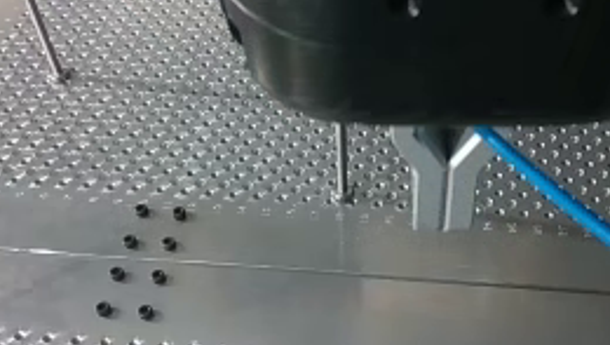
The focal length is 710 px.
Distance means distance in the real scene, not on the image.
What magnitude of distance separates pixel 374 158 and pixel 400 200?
0.05 m

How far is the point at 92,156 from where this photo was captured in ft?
2.08

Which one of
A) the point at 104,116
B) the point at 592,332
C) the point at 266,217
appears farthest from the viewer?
the point at 104,116

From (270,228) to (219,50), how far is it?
0.23 meters

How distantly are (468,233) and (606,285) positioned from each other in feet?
0.37

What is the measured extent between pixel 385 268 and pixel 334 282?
41mm

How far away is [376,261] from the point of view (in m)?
0.55

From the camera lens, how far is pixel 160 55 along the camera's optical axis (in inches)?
28.41

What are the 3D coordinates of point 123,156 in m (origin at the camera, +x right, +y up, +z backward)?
(-0.154, 0.014, -0.632)

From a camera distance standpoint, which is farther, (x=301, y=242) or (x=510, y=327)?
(x=301, y=242)

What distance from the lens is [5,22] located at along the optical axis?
0.77m

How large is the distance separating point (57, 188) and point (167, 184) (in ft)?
0.29

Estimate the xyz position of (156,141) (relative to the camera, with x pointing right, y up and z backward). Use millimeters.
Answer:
(-129, 27, -642)

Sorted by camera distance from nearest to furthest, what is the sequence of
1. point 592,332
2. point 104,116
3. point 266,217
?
point 592,332
point 266,217
point 104,116

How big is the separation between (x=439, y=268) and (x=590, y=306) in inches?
4.52

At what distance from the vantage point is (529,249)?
1.803ft

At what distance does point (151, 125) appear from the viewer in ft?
2.15

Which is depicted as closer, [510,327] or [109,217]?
[510,327]

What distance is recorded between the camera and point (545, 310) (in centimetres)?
51.3

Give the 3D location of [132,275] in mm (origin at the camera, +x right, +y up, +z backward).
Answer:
(-127, -77, -552)

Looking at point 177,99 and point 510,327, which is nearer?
point 510,327

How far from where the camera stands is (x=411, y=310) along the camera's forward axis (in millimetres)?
521

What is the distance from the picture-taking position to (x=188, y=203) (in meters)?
0.59
